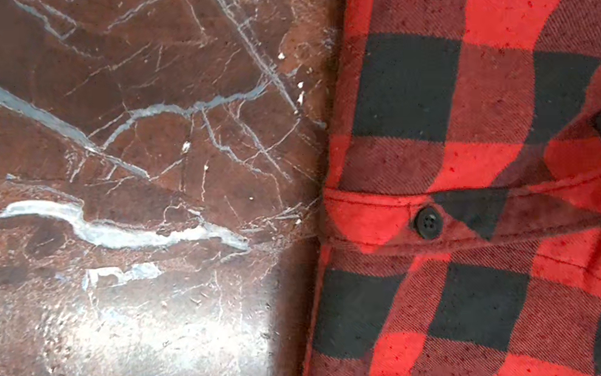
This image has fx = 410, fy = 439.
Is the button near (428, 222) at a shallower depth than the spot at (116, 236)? no
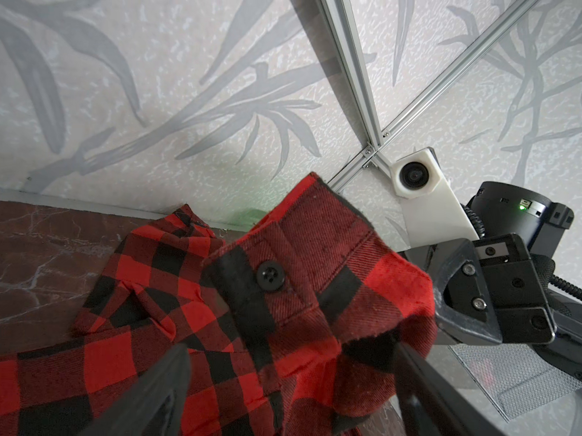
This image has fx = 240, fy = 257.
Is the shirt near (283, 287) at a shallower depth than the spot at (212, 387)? yes
